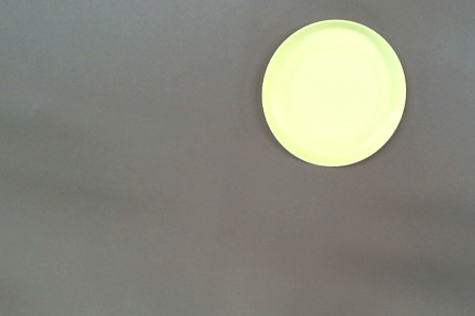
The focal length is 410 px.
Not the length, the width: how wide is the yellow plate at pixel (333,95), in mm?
Approximately 185 mm

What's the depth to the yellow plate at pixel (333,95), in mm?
Approximately 543 mm

